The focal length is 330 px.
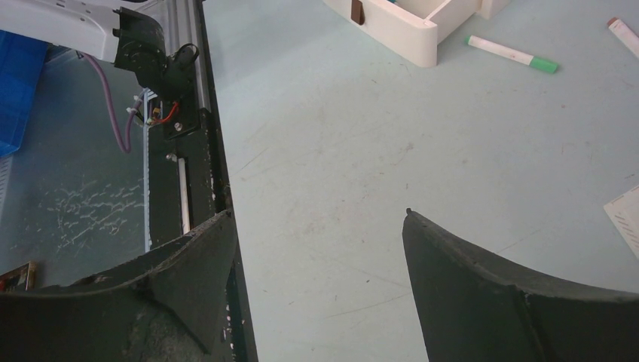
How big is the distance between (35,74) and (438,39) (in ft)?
2.92

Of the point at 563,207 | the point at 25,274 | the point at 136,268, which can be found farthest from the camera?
the point at 25,274

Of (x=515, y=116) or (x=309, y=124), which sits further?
(x=309, y=124)

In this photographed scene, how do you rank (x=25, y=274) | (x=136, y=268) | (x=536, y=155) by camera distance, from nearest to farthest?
(x=136, y=268), (x=536, y=155), (x=25, y=274)

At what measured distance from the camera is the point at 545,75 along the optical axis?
41.5cm

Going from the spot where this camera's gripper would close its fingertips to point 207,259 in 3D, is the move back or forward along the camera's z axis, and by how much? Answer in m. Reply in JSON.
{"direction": "back", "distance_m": 0.041}

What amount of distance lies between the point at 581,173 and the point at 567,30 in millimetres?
205

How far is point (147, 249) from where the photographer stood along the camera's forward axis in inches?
19.56

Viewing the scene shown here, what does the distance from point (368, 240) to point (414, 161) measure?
0.12 metres

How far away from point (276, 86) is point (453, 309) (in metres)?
0.51

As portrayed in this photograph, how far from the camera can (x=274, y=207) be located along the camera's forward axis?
463 mm

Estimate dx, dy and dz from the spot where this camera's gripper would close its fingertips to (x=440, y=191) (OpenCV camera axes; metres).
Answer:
(0.148, -0.004, 0.253)

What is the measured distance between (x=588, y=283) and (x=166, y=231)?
0.54 metres

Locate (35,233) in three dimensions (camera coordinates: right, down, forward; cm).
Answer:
(-51.9, 9.5, 58.2)

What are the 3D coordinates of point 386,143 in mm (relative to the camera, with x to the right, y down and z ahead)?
(89, -51, 447)

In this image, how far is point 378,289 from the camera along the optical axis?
0.38 metres

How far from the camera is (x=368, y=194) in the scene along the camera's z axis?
428mm

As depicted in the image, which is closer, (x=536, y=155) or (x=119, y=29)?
(x=536, y=155)

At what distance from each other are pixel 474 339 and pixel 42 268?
70.3 cm

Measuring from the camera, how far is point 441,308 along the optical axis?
101 mm

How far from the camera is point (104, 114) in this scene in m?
0.65

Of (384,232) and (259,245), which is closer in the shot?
(384,232)

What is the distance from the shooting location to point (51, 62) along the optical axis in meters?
0.78

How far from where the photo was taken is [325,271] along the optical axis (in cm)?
40.9

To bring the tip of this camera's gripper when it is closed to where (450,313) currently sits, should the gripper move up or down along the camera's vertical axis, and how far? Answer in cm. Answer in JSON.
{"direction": "down", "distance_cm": 2.2}

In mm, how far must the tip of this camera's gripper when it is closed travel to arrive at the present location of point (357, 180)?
295

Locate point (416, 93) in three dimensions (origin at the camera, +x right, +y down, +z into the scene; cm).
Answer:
(13.4, -12.4, 46.1)
